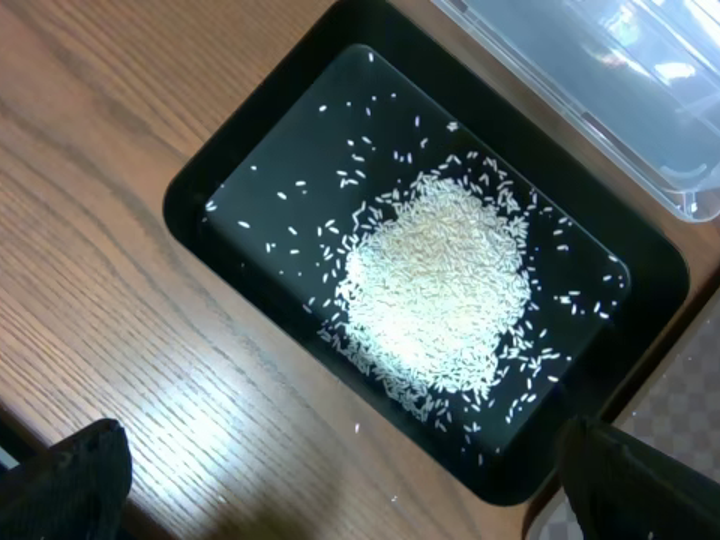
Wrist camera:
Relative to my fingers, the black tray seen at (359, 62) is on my right.
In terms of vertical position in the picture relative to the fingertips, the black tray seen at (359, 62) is further up.
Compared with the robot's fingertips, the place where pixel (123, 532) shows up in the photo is lower.
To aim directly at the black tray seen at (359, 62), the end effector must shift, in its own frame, up.
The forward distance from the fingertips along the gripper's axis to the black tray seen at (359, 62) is 28 centimetres.
